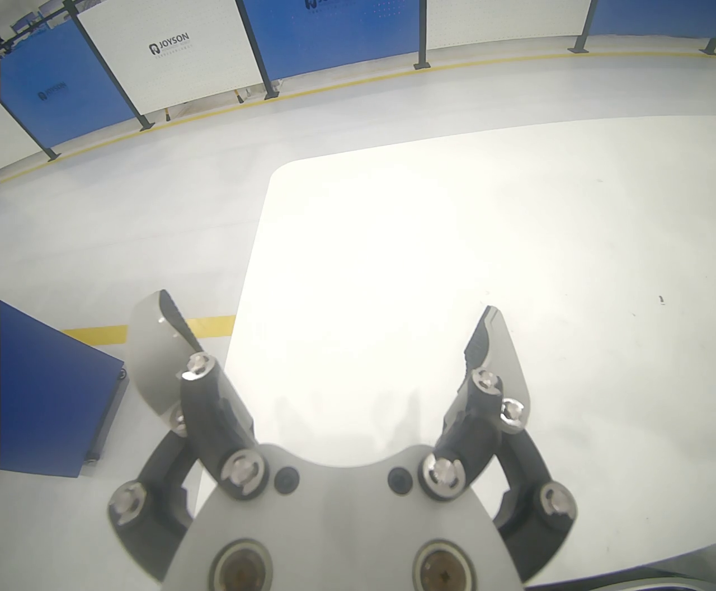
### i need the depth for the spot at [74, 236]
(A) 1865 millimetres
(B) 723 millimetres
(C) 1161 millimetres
A

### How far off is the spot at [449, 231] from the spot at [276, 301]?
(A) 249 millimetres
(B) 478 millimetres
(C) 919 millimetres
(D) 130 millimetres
A

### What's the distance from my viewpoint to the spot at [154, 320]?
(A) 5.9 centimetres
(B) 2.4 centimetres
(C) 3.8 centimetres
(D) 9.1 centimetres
D

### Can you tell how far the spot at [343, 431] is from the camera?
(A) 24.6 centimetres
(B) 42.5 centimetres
A

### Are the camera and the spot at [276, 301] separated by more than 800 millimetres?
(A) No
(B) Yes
A

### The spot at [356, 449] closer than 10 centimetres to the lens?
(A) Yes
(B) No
B

